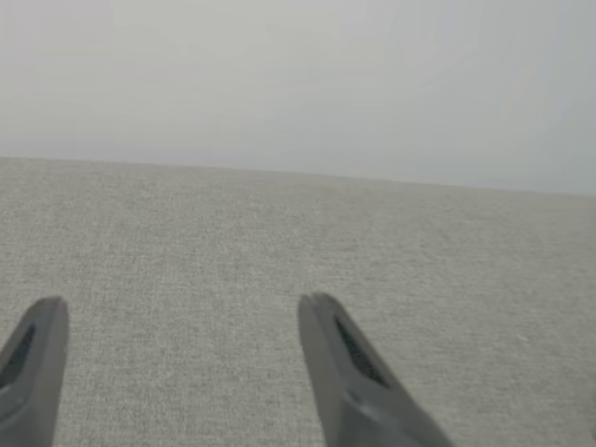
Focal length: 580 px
Q1. Judging by depth only, is pixel <211, 363> nearer to the viewer than pixel <286, 222>? True or false?
A1. true

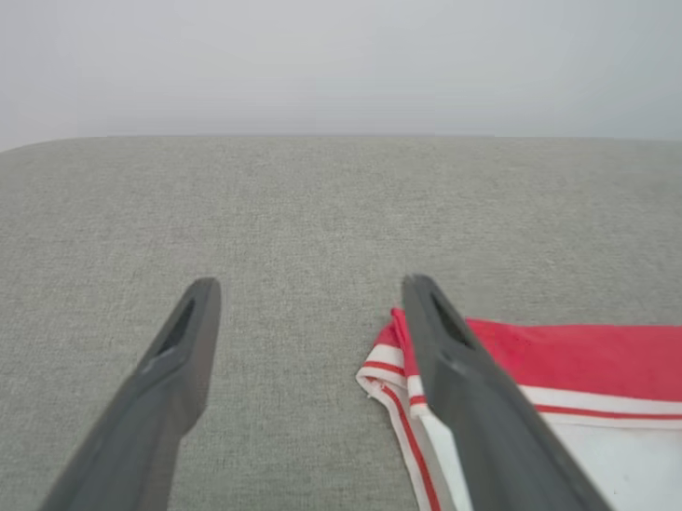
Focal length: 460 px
Q2. Judging by depth only, is pixel <211, 178> nearer to the viewer than pixel <635, 361>? True or false?
A2. false

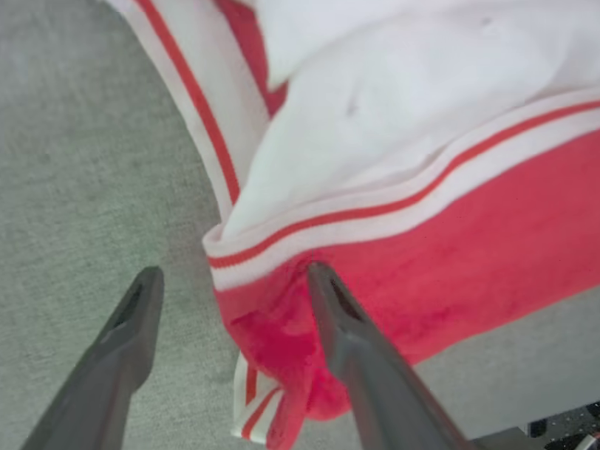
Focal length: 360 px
Q3. Judging by depth only, is pixel <484, 201> nearer to the viewer than pixel <491, 56>? True or false?
A3. false

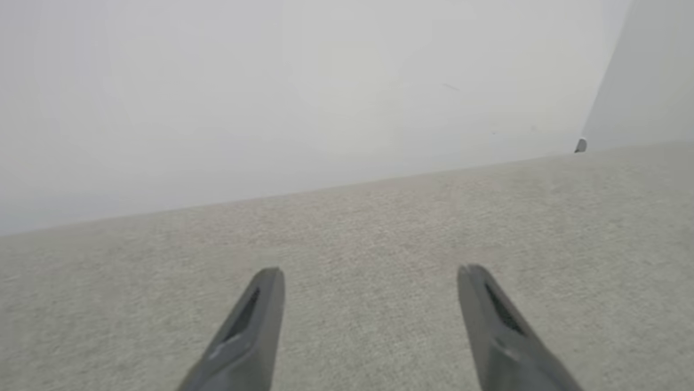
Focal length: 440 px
Q4. Judging by depth only, is pixel <395, 377> nearer to the viewer than pixel <0, 280>? True or false?
A4. true

